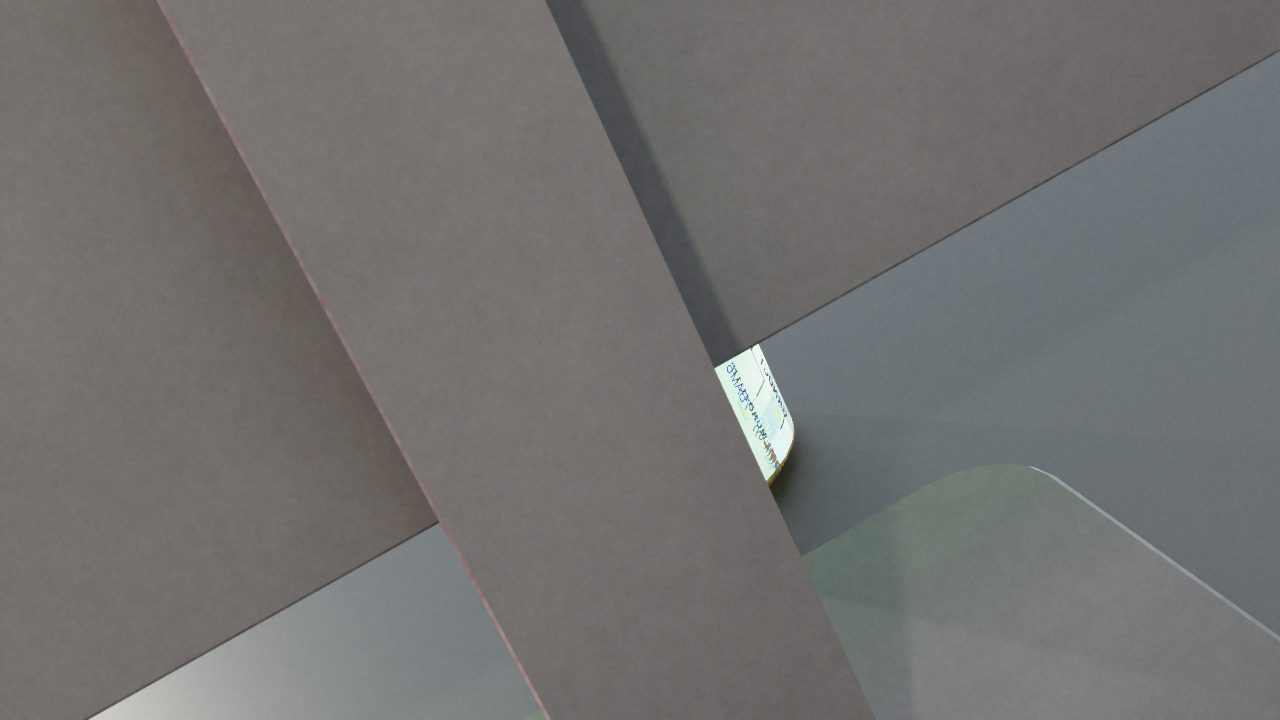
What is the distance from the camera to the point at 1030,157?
421mm

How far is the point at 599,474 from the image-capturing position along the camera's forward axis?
0.383 metres

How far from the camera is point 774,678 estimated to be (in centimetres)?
40.7

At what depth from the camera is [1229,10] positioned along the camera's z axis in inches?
16.76

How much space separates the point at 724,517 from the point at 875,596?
0.123 meters

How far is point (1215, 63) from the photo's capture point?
428 mm

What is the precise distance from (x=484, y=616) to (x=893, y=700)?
159 mm

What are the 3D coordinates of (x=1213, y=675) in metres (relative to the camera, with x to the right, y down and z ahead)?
(0.115, 0.063, 0.434)

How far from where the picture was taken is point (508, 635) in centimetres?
38.7

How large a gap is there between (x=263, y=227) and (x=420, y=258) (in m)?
0.034

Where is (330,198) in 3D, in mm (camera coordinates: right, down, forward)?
(-51, -26, 352)

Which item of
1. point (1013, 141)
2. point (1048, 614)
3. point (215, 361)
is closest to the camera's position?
point (215, 361)

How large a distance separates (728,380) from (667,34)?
0.195 metres

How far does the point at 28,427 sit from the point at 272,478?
4.4 cm

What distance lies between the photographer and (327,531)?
0.398m

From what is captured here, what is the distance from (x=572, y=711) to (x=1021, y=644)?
0.392 ft

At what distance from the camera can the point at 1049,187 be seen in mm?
681

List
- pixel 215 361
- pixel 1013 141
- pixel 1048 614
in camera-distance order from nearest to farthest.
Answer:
pixel 215 361
pixel 1013 141
pixel 1048 614

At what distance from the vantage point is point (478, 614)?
59.7 centimetres

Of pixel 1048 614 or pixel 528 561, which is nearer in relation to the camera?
pixel 528 561

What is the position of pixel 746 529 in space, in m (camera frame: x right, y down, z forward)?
(0.020, 0.031, 0.396)

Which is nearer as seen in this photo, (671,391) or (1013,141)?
(671,391)
